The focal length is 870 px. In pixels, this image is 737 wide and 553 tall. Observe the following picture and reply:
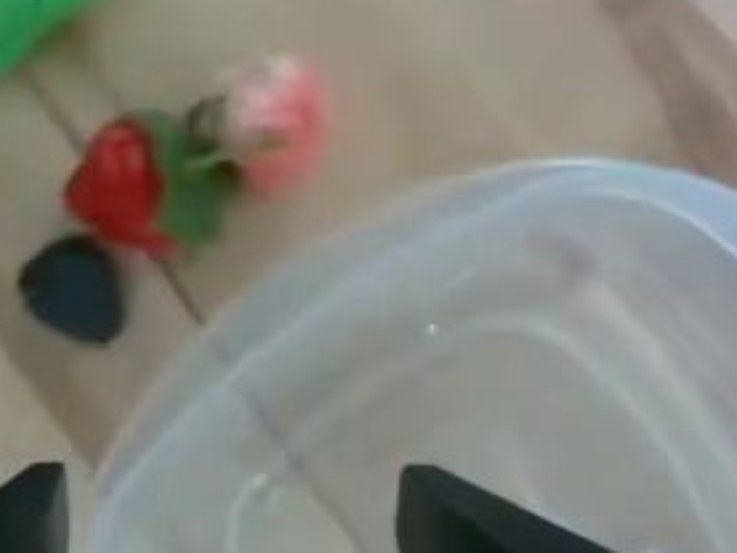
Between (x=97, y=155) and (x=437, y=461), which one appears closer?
(x=97, y=155)

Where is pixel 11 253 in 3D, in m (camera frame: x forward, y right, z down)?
(0.207, -0.089, -0.006)

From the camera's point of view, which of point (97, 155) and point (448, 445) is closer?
point (97, 155)

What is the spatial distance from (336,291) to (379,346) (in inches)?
0.69

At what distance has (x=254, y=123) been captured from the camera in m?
0.190

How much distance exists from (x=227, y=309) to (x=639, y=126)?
0.359 ft

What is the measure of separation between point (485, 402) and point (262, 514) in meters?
0.063

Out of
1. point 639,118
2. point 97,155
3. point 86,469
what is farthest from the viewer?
point 639,118

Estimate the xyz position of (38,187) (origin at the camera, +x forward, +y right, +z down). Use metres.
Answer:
(0.208, -0.082, -0.023)

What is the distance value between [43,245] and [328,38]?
0.087 meters

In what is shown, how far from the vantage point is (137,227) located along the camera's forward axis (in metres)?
0.191

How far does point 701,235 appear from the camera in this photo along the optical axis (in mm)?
235

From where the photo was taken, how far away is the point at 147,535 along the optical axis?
212 millimetres

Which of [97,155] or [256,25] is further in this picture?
[256,25]

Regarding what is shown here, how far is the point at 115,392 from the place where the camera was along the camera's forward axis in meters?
0.211

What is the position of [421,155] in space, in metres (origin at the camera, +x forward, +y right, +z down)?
(0.224, 0.012, -0.029)

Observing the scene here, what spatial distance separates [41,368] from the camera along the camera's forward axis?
0.208 metres

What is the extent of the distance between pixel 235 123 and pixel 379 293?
0.059 m

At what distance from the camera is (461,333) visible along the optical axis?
225 mm

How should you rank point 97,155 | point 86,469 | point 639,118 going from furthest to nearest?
point 639,118 > point 86,469 > point 97,155

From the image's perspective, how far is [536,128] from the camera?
0.229 m

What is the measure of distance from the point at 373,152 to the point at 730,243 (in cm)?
9.0

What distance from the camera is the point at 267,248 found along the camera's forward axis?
218 millimetres
